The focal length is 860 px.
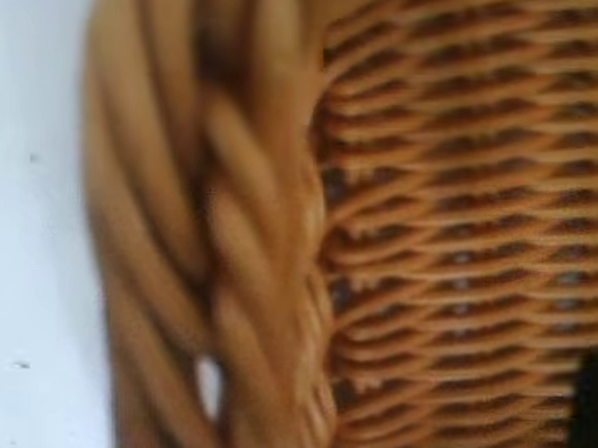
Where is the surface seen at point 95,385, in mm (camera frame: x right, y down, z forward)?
(-41, 33, 173)

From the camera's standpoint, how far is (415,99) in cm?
14.9

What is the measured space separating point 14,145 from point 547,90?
0.313ft

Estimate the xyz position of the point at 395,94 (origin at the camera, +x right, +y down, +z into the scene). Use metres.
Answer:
(0.017, -0.022, 0.148)

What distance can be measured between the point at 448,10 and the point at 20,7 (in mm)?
73

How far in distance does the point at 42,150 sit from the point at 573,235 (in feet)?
0.328

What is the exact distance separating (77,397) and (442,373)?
0.239 feet

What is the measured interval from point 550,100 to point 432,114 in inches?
0.85

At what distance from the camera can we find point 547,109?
15.4 centimetres

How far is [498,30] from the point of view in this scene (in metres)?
0.148

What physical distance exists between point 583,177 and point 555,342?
0.034 m

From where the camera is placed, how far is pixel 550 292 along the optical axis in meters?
0.167

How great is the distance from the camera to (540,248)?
6.43 inches

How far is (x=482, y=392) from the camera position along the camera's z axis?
170 mm

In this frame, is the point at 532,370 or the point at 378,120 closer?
the point at 378,120

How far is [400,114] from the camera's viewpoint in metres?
0.150

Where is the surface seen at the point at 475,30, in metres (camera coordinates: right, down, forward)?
(0.030, -0.033, 0.148)

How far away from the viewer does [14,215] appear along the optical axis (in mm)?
158

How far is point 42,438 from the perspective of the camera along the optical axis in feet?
0.570
